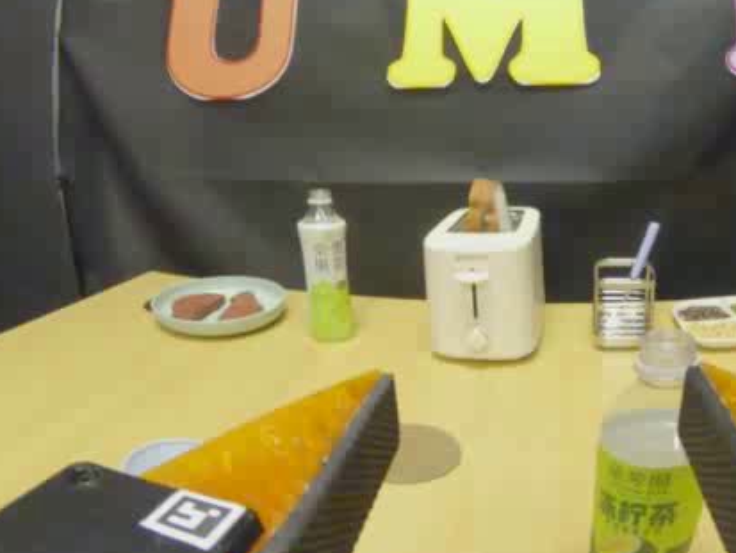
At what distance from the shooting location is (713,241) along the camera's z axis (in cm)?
76.7

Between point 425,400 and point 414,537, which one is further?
point 425,400

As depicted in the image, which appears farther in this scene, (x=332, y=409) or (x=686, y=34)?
(x=686, y=34)

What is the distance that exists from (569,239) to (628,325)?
0.823 ft

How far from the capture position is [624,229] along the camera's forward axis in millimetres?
805

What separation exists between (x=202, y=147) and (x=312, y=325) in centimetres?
43.9

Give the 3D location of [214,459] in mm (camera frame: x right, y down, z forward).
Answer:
(-36, 46, 116)

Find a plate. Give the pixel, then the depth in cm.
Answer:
(220,305), 79.4 cm

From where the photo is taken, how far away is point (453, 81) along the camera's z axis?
82.4cm

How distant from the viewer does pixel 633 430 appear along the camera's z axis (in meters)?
0.240

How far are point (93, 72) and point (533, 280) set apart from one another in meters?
0.904

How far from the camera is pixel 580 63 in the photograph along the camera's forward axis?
2.495 ft

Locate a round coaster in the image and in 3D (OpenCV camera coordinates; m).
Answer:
(421, 453), at (0.034, 0.175, 0.470)

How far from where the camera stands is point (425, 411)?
54.4cm

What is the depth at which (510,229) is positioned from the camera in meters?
0.676

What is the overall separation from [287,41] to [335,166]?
25.1cm

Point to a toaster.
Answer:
(483, 282)

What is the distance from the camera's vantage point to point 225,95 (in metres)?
0.919

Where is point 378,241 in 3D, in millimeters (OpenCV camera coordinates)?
(17, -62, 912)

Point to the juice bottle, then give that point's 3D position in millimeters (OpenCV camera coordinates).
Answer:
(644,477), at (118, 117, 236)
